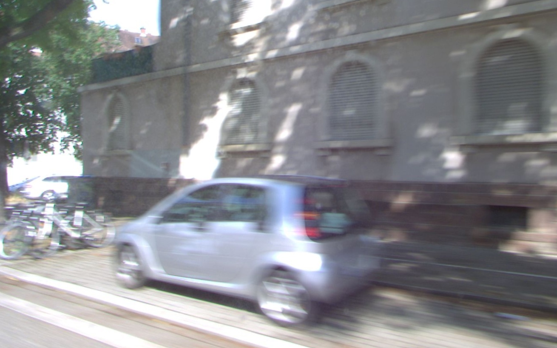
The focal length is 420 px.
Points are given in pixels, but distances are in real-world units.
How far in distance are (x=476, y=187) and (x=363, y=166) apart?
2.31 meters

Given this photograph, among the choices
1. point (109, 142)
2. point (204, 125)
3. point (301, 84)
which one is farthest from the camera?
point (109, 142)

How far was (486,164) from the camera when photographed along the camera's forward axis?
24.1 ft

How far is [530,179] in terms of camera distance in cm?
694

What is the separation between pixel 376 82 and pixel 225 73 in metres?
4.21

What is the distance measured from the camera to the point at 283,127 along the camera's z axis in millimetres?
9948

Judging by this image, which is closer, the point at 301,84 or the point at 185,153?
the point at 301,84

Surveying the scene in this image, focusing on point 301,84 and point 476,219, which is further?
point 301,84

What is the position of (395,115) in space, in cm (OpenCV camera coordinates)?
(236, -114, 829)

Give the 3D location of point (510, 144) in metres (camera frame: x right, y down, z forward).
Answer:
(4.06, -0.49, 7.04)

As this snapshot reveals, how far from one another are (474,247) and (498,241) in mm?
423

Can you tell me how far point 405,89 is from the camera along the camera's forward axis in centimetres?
818

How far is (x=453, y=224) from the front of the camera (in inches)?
299

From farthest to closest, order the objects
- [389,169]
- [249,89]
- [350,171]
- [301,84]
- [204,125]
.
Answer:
1. [204,125]
2. [249,89]
3. [301,84]
4. [350,171]
5. [389,169]

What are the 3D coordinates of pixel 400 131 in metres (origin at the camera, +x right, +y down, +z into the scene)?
(2.45, -0.82, 8.23)

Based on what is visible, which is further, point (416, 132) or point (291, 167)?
point (291, 167)

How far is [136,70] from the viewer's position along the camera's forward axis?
13.4 metres

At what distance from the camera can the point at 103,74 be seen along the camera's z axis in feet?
47.3

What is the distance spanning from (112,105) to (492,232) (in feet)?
39.0

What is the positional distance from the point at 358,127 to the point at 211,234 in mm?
5126

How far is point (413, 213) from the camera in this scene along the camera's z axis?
8001 mm

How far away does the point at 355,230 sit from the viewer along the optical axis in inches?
183

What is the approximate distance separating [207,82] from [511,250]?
27.1 ft
